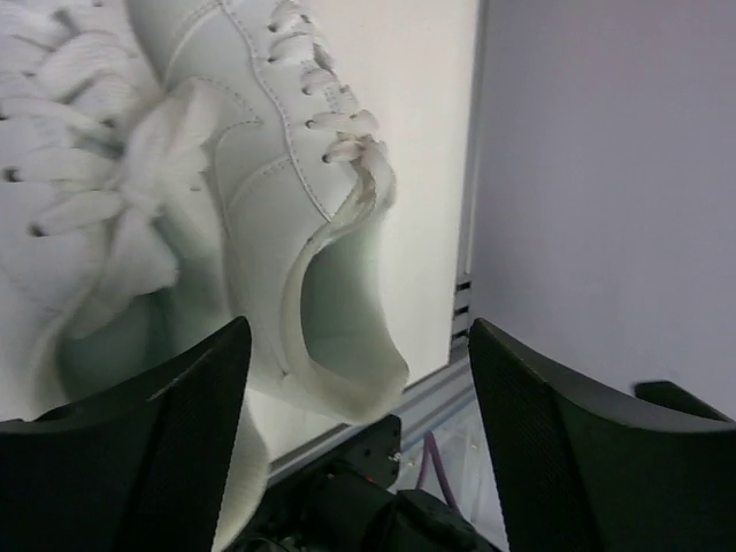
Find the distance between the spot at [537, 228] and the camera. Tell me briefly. 50.7 cm from the camera.
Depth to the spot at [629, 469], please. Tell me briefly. Maybe 6.2 cm.
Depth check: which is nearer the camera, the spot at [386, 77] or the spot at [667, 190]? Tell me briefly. I'd say the spot at [386, 77].
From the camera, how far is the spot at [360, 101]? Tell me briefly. It's about 31.8 cm away.
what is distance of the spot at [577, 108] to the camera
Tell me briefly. Somewhere near 46.0 cm.
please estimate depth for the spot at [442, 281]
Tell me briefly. 45.3 cm.
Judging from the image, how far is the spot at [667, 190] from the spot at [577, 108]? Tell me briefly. Straight line: 11.9 cm.
